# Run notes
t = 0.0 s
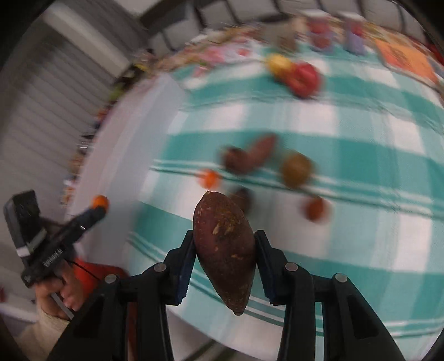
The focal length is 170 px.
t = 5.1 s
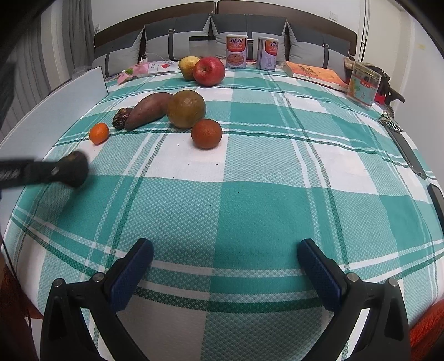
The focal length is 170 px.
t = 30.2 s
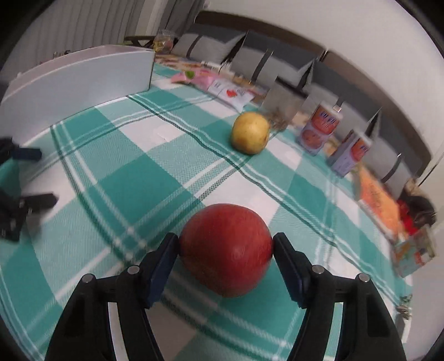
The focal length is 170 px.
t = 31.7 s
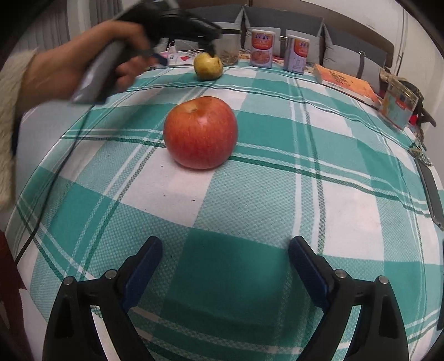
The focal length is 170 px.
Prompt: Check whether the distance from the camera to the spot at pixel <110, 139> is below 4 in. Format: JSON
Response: {"estimate": false}

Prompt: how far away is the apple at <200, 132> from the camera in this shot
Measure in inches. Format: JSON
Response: {"estimate_in": 4.7}

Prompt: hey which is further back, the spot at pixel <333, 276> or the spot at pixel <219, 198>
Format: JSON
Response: {"estimate": "spot at pixel <219, 198>"}

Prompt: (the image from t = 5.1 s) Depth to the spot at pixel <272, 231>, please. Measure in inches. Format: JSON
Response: {"estimate_in": 4.6}

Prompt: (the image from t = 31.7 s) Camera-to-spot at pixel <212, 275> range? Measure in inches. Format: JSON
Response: {"estimate_in": 4.1}

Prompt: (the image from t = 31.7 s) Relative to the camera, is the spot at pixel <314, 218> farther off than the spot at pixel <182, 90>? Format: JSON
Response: {"estimate": false}

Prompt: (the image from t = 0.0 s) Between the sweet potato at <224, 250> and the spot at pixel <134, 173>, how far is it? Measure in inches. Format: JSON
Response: {"estimate_in": 12.6}

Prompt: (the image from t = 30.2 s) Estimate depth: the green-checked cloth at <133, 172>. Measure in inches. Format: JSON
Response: {"estimate_in": 6.8}

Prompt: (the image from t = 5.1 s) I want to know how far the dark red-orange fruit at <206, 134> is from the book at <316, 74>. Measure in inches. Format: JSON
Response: {"estimate_in": 20.5}

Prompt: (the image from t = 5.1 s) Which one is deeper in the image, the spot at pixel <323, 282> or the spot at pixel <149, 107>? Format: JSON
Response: {"estimate": "spot at pixel <149, 107>"}

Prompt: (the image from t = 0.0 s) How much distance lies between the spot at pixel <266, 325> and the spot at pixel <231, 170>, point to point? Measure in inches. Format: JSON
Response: {"estimate_in": 9.0}

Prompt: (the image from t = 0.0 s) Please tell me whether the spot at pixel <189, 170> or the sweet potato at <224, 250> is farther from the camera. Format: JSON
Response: {"estimate": "spot at pixel <189, 170>"}

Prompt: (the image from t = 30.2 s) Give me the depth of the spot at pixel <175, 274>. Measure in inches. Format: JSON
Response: {"estimate_in": 4.9}

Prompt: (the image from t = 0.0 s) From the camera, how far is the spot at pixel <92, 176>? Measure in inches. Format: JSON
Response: {"estimate_in": 18.6}

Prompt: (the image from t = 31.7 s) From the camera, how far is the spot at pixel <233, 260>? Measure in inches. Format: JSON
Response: {"estimate_in": 4.3}

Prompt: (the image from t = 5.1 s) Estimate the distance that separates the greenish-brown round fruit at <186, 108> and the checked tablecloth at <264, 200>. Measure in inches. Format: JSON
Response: {"estimate_in": 5.2}

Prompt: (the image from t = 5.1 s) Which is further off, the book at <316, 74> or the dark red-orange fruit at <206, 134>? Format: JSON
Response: {"estimate": "book"}

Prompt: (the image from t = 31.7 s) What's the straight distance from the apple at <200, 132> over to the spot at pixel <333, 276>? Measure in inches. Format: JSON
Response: {"estimate_in": 4.9}

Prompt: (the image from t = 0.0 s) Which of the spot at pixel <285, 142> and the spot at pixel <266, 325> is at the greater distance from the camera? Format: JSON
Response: {"estimate": "spot at pixel <285, 142>"}

